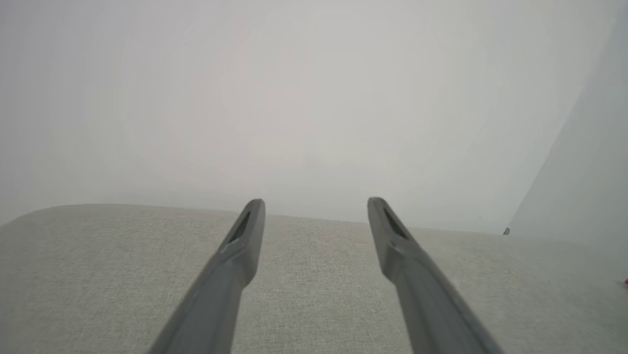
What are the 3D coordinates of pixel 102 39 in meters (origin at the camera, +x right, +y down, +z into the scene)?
(-0.326, -0.212, 0.381)

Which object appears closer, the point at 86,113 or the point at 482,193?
the point at 86,113

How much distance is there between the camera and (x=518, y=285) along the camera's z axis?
1.110ft

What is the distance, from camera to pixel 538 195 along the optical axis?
688 mm

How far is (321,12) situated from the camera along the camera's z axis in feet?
1.36

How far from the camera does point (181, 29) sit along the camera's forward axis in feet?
1.29

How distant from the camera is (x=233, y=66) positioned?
0.43 metres

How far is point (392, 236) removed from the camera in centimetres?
8.2

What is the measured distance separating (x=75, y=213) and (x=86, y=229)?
0.06m

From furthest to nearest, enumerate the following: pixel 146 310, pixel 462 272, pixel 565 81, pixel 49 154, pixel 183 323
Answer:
pixel 565 81 > pixel 49 154 > pixel 462 272 > pixel 146 310 > pixel 183 323

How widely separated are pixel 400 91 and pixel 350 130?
0.12 meters

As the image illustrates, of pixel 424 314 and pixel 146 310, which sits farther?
pixel 146 310

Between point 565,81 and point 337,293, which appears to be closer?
point 337,293

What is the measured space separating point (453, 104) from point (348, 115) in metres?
0.23

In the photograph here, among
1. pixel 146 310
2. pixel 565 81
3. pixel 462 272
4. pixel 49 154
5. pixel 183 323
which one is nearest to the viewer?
pixel 183 323

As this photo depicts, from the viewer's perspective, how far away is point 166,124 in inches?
17.74

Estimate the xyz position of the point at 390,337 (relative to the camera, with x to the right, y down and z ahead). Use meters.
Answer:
(0.070, 0.147, 0.240)

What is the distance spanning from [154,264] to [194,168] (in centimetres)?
24.4

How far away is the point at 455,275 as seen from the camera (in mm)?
335

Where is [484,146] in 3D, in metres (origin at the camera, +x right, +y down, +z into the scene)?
(0.393, -0.070, 0.583)

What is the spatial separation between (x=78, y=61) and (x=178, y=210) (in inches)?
11.20

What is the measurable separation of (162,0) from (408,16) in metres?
0.40

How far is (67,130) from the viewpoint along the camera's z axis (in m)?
0.43
